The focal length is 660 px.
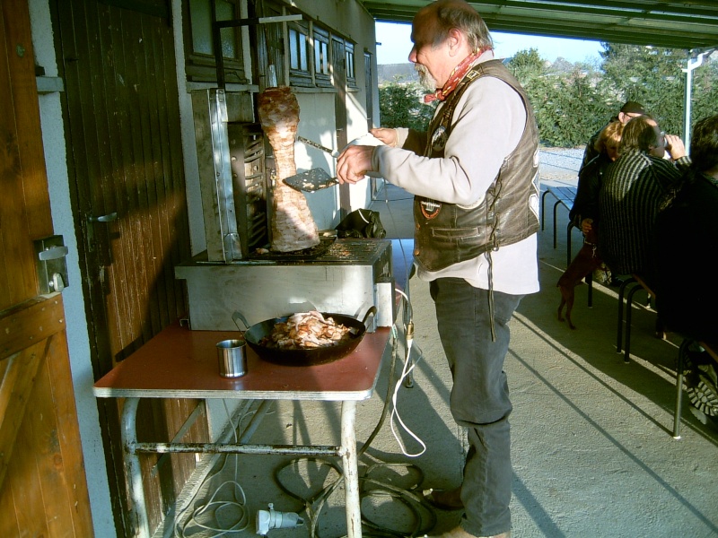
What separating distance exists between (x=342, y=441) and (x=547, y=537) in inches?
47.4

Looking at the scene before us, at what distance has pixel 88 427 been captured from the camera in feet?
7.51

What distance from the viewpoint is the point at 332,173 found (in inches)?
326

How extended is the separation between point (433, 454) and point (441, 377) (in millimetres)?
1036

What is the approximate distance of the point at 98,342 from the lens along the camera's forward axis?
7.70 ft

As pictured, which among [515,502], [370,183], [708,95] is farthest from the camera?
[708,95]

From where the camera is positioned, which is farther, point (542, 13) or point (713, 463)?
point (542, 13)

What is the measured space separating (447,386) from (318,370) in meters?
2.19

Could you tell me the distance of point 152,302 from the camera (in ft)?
9.08

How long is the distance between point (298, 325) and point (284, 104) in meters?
0.90

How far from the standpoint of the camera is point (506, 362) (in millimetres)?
4594

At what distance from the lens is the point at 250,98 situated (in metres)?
2.77

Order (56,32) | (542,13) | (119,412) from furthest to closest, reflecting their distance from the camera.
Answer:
1. (542,13)
2. (119,412)
3. (56,32)

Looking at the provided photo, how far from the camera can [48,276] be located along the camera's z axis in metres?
1.87

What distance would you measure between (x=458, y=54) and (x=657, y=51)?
24.5 m

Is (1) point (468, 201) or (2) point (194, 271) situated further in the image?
(2) point (194, 271)

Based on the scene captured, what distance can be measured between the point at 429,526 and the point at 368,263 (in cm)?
116

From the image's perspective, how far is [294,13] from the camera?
18.2 ft

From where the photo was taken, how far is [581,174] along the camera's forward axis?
5.46 meters

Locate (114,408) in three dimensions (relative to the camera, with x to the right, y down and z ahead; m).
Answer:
(-0.90, 0.52, 2.45)

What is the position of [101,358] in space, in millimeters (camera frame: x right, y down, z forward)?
(-920, 319, 2371)

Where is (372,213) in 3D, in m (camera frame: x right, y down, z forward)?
(0.14, -0.55, 6.61)

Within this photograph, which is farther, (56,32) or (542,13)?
(542,13)
